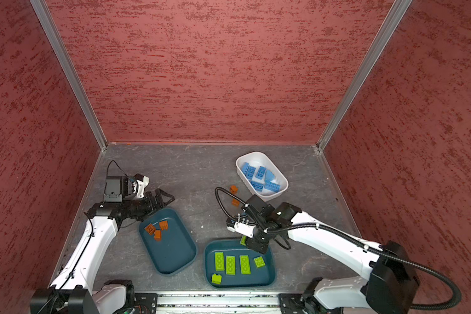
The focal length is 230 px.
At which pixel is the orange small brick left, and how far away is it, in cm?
(151, 229), 90.4 cm
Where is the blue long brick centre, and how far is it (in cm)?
(260, 174), 109.8 cm
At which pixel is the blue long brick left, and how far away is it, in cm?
(249, 170), 110.6 cm
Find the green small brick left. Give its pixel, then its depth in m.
(215, 278), 0.783 m
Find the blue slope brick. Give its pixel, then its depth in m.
(269, 176), 1.098 m
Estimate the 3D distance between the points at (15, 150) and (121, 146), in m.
0.571
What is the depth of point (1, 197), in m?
0.637
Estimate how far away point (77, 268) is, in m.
0.440
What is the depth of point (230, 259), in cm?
84.4
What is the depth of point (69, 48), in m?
0.899
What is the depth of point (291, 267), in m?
0.843
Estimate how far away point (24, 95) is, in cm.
72.1
